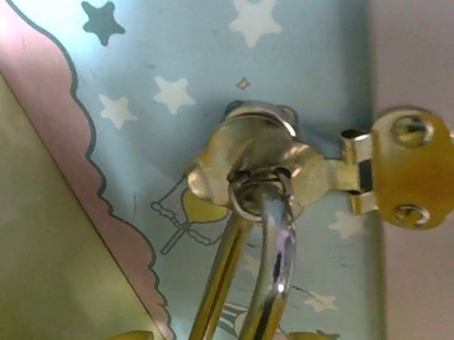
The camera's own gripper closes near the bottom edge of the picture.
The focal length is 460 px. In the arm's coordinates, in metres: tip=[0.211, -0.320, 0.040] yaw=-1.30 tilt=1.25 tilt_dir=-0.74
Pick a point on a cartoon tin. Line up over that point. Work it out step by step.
Cartoon tin: pixel (192, 20)
Going straight down, the gripper lands at: (105, 311)
Error right in the image ≈ -0.034 m, after correcting for the viewing angle (in raw pixels, the point is right of the landing spot)
Error up in the image ≈ 0.051 m
Image right, in the arm's axes = (cos(yaw), sin(yaw)) = (cos(-1.30), sin(-1.30)) = (0.267, -0.964)
Image up, in the arm's axes = (-sin(yaw), cos(yaw)) = (0.964, 0.267)
Move = error right × image right + error up × image up = -0.034 × (0.267, -0.964) + 0.051 × (0.964, 0.267) = (0.040, 0.046) m
Goal = tip + move = (0.211, -0.320) + (0.040, 0.046) = (0.251, -0.274) m
Distance to move = √(0.040² + 0.046²) = 0.061 m
Lined up already (within 0.02 m)? 0.061 ≥ 0.02, so no
